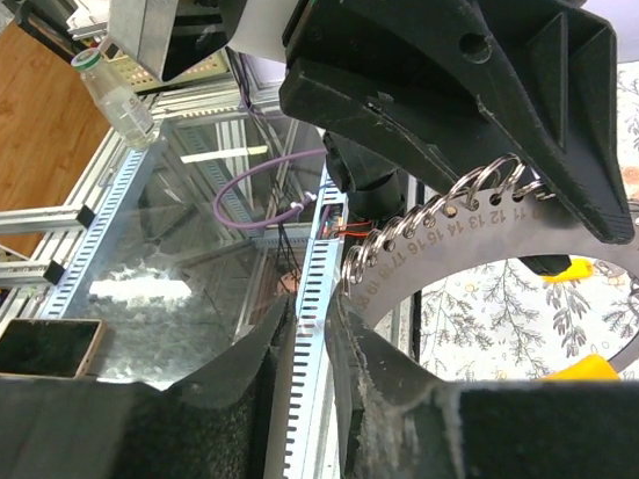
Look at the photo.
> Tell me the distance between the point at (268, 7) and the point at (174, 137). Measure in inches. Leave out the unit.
27.3
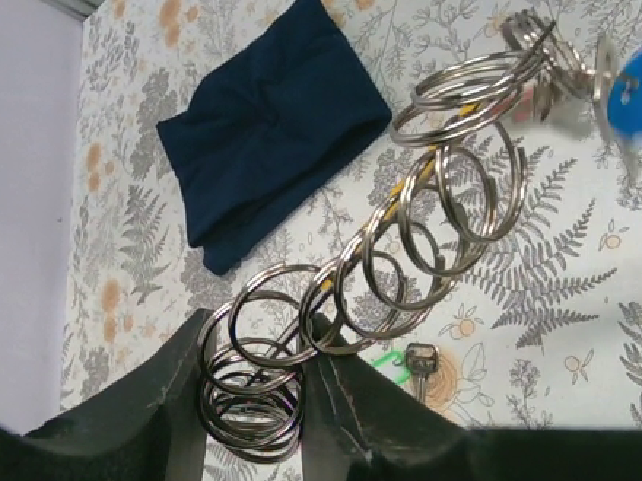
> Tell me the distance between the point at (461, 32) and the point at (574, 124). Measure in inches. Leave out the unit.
4.6
